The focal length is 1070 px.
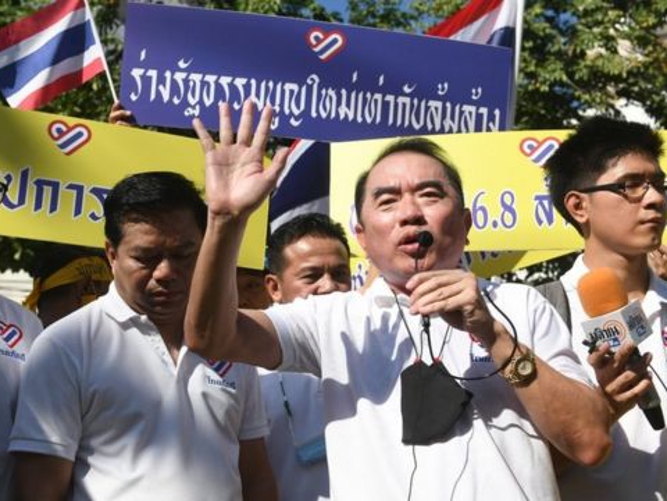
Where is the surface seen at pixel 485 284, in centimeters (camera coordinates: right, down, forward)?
(40, 9, 285)

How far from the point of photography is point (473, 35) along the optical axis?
6.52 metres

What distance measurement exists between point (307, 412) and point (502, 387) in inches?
48.7

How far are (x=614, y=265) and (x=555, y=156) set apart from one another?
48cm

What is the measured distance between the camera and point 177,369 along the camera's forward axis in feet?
10.5

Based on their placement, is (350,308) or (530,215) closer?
(350,308)

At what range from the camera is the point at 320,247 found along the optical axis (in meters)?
4.42

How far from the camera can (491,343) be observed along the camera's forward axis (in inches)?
98.9

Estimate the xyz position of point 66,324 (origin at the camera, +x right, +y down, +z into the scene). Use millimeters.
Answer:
(-799, 222, 3170)

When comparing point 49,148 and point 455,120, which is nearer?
point 49,148

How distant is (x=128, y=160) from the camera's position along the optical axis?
15.3 ft

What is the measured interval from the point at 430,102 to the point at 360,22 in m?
14.6

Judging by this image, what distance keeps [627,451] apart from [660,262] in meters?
1.55

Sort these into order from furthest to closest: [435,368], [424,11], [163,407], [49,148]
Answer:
[424,11] > [49,148] > [163,407] > [435,368]

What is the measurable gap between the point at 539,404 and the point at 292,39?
328cm

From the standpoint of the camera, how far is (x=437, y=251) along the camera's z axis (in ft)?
8.91

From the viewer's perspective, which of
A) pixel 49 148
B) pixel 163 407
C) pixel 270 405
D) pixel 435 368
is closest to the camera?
pixel 435 368

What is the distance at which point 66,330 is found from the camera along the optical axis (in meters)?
3.14

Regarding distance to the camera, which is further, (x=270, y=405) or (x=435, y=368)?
(x=270, y=405)

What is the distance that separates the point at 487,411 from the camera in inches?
103

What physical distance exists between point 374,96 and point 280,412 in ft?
7.10

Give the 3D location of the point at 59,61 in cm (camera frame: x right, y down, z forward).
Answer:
(-160, -110, 618)

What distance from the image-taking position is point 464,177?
4955 mm
